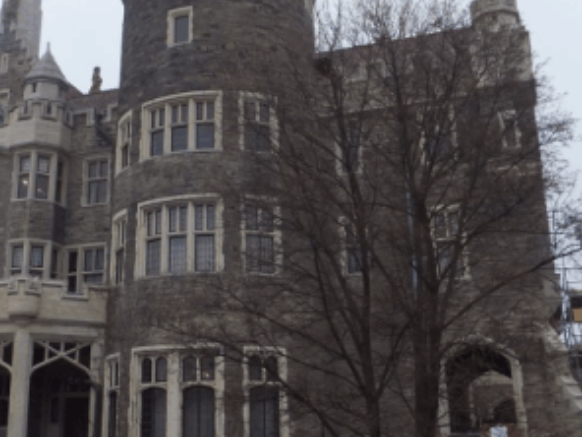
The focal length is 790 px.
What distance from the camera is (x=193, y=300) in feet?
68.2

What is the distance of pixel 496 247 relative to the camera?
57.1ft

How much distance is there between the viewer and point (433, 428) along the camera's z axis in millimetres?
14362

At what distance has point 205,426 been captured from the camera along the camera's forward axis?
69.0 feet

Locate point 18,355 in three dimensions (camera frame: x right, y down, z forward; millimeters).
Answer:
(-7852, 3927, 22488)

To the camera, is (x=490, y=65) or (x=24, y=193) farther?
(x=24, y=193)

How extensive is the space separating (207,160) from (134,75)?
4.37m

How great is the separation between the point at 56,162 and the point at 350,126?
15.8m

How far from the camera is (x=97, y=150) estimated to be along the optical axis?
29160 mm

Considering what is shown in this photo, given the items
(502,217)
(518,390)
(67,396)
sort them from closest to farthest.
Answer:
(502,217) < (518,390) < (67,396)

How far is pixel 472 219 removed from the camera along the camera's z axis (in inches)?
624

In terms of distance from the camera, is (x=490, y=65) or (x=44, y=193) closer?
(x=490, y=65)

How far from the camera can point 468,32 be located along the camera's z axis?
54.8 ft

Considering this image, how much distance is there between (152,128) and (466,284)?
11102mm

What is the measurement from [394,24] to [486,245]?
519 cm

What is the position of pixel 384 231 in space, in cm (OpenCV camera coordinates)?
(177, 23, 1529)

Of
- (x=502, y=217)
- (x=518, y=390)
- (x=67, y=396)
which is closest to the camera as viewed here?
(x=502, y=217)

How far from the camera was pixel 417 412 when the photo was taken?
14.4 m

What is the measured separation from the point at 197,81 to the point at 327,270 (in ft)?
29.6

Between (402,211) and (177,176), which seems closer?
(402,211)

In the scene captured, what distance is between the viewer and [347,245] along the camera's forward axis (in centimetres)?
1702

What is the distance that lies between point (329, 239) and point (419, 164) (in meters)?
2.44

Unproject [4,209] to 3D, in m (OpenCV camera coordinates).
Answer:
(-10.62, -0.33, 28.63)
